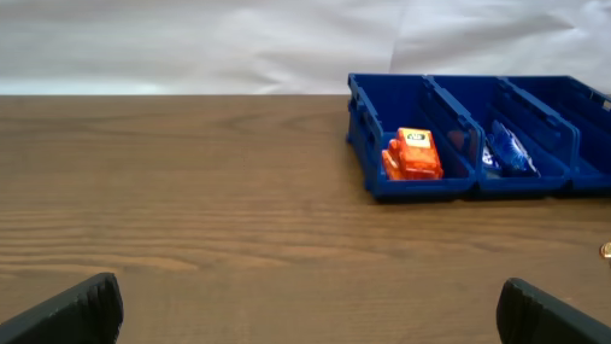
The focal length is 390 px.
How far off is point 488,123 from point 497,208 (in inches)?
5.87

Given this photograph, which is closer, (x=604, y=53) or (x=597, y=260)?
(x=597, y=260)

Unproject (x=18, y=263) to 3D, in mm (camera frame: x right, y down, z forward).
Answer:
(-234, 74, 316)

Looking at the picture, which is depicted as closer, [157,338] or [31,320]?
[31,320]

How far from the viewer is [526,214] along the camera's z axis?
0.397 m

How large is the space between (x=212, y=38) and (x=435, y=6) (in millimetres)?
324

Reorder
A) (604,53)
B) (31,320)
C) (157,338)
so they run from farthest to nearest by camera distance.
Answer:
(604,53) > (157,338) > (31,320)

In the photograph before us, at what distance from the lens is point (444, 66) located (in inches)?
24.01

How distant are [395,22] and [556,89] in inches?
9.12

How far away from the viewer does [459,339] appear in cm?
28.0

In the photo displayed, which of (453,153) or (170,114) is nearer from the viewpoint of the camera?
(453,153)

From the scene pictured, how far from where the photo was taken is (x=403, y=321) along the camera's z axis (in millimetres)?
290

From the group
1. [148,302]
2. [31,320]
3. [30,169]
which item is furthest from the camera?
[30,169]

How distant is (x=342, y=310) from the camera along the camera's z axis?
296mm

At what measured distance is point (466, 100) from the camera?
504 millimetres

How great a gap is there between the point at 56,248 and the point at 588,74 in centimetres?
79.2

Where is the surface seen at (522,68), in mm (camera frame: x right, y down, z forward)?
(352, -168, 628)

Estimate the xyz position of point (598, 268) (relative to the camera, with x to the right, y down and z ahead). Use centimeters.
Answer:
(25.3, 8.3, 34.1)

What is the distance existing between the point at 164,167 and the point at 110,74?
0.773ft

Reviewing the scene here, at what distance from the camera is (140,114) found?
0.546 metres

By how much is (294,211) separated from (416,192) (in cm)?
12.1

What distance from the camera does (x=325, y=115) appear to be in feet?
1.865

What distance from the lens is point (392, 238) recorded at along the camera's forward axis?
361 mm
